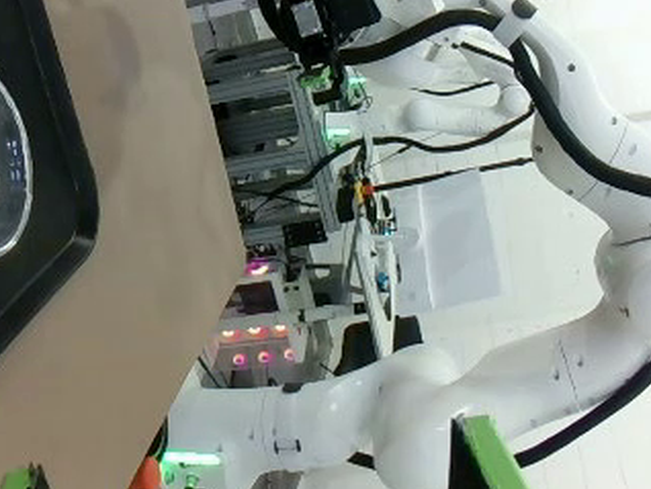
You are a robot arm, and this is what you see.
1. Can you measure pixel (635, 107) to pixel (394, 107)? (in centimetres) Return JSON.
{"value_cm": 185.3}
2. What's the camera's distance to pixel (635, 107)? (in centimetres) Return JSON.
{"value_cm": 387.2}
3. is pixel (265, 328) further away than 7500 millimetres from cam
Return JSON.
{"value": false}
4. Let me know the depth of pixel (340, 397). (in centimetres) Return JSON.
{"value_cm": 94.3}
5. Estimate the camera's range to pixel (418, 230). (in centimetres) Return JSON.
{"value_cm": 284.4}
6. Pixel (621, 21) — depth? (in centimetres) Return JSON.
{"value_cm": 367.8}
